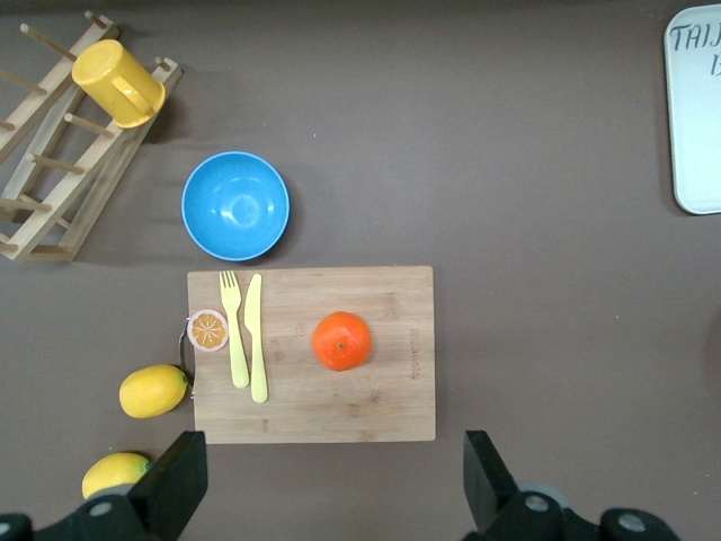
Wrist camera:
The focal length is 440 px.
Prompt: Do you have the board in sight? Reply YES or NO.
Response: YES

Prompt: Checking: how far is point (368, 183) from my camera right now (mm)?
Response: 587

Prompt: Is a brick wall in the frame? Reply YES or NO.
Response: NO

Prompt: Which is closer: point (527, 519), point (392, 442)?
Response: point (527, 519)

